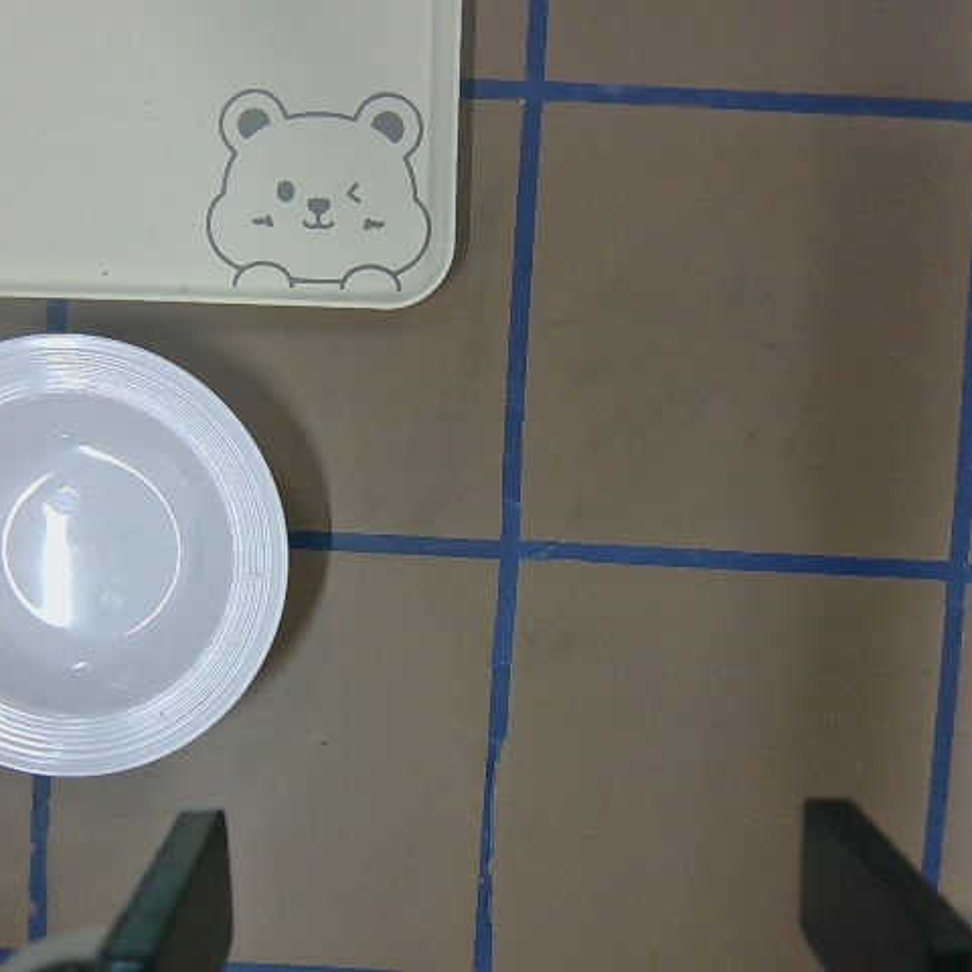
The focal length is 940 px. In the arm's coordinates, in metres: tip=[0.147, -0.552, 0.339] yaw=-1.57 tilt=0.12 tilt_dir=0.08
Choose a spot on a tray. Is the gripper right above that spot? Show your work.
Tray: at (136, 150)
Spot straight below the gripper: (471, 600)
Offset right in the picture ≈ -0.169 m
Offset up in the picture ≈ 0.239 m
Picture right, in the arm's axes = (cos(yaw), sin(yaw)) = (cos(-1.57), sin(-1.57)) = (0.001, -1.000)
Picture up, in the arm's axes = (-sin(yaw), cos(yaw)) = (1.000, 0.001)
Move = offset right × picture right + offset up × picture up = -0.169 × (0.001, -1.000) + 0.239 × (1.000, 0.001) = (0.239, 0.169) m
Goal = tip + move = (0.147, -0.552) + (0.239, 0.169) = (0.386, -0.383) m
Length of the move = √(0.239² + 0.169²) = 0.293 m
Lined up (within 0.02 m)? 0.293 ≥ 0.02, so no
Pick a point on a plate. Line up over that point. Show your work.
Plate: at (67, 531)
Spot straight below the gripper: (471, 600)
Offset right in the picture ≈ -0.212 m
Offset up in the picture ≈ 0.041 m
Picture right, in the arm's axes = (cos(yaw), sin(yaw)) = (cos(-1.57), sin(-1.57)) = (0.001, -1.000)
Picture up, in the arm's axes = (-sin(yaw), cos(yaw)) = (1.000, 0.001)
Move = offset right × picture right + offset up × picture up = -0.212 × (0.001, -1.000) + 0.041 × (1.000, 0.001) = (0.041, 0.212) m
Goal = tip + move = (0.147, -0.552) + (0.041, 0.212) = (0.188, -0.340) m
Length of the move = √(0.041² + 0.212²) = 0.216 m
Lined up before the move (within 0.02 m)? 0.216 ≥ 0.02, so no
